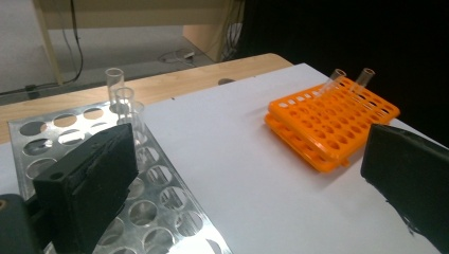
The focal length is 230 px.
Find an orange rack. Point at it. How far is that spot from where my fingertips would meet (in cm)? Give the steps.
Where the fingertips would meet: pixel (244, 131), depth ≈ 11.2 cm
Orange rack: pixel (322, 124), depth ≈ 33.0 cm
Ahead = object depth - fingertip depth = 33.0 - 11.2 = 21.8 cm
Right of the fingertips ≈ 13.2 cm
Down from the fingertips ≈ -0.6 cm
Straight-line distance = sqrt(ahead^2 + right^2 + down^2) = sqrt(21.8^2 + 13.2^2 + (-0.6)^2) = 25.5 cm
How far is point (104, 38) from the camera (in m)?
1.95
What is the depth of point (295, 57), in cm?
134.3
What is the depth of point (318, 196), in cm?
29.5
